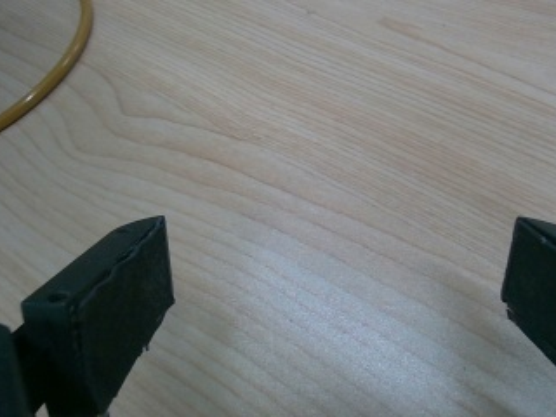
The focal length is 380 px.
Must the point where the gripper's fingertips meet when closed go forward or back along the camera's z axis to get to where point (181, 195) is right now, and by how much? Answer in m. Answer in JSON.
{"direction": "forward", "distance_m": 0.036}

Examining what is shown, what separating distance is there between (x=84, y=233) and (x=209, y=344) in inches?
2.61

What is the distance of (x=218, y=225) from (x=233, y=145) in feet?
0.118

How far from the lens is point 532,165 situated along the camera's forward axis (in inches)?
5.12

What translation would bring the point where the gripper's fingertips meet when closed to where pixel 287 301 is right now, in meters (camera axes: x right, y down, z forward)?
(-0.013, 0.023, 0.009)

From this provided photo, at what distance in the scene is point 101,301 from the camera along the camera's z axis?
6.6 cm

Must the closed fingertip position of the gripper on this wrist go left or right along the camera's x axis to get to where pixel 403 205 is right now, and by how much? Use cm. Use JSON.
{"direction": "right", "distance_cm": 2.8}

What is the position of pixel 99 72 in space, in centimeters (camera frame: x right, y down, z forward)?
(-8.7, -6.7, 19.0)

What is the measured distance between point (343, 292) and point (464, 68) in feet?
0.369

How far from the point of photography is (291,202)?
13.8 cm

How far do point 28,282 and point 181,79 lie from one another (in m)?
0.105

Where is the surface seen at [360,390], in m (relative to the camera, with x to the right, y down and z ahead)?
(0.023, 0.051, 0.105)

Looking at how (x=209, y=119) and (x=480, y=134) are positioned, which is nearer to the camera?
(x=480, y=134)

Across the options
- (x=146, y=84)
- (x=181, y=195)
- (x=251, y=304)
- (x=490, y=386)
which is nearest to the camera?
(x=490, y=386)

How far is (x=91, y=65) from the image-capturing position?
19.3 cm

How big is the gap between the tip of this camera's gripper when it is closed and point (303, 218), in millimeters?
24

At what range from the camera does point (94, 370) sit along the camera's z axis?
0.211 ft

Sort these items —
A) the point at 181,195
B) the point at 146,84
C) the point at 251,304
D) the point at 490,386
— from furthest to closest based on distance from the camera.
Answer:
the point at 146,84 → the point at 181,195 → the point at 251,304 → the point at 490,386

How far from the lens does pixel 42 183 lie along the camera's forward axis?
0.160 meters

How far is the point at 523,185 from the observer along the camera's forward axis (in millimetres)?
127

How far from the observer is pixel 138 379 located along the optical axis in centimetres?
11.6

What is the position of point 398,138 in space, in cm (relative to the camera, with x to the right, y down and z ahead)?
(4.7, -2.7, 14.4)

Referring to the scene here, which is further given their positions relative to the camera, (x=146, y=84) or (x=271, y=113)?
(x=146, y=84)

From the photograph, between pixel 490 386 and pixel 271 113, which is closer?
pixel 490 386

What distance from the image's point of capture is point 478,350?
105 mm

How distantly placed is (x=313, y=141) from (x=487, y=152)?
0.215ft

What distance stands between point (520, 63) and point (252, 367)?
0.161 meters
